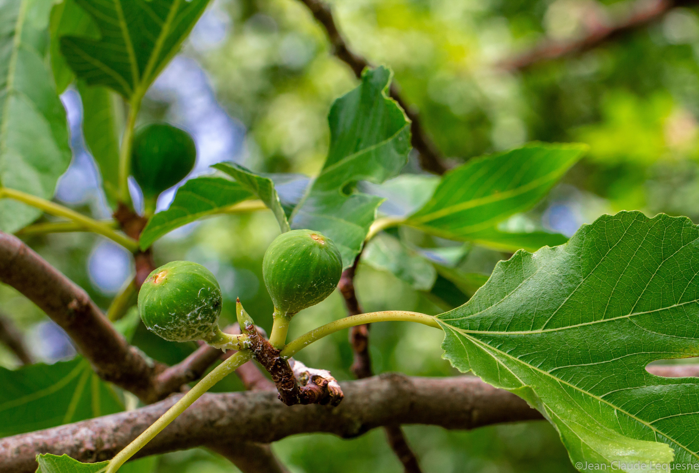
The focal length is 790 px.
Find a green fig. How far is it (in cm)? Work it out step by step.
Location: (300, 270)
Endpoints: (275, 309), (323, 235)
Apparent size = √((323 − 275)² + (309 − 235)²) = 88 px
Actual size ≈ 3.1 cm
Depth = focal length × actual size / apparent size = 790 × 3.1 / 88 = 27.8 cm
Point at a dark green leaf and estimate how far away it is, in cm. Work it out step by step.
Location: (356, 162)
Endpoints: (343, 264), (386, 68)
Apparent size = √((386 − 343)² + (264 − 68)²) = 201 px
Actual size ≈ 9.2 cm
Depth = focal length × actual size / apparent size = 790 × 9.2 / 201 = 36.2 cm
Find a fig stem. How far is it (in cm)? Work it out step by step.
Location: (352, 323)
Endpoints: (284, 346), (433, 316)
Apparent size = √((433 − 284)² + (346 − 316)²) = 152 px
Actual size ≈ 5.5 cm
Depth = focal length × actual size / apparent size = 790 × 5.5 / 152 = 28.6 cm
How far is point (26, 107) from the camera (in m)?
0.42
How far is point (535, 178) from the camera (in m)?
0.46
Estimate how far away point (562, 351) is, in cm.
28.8
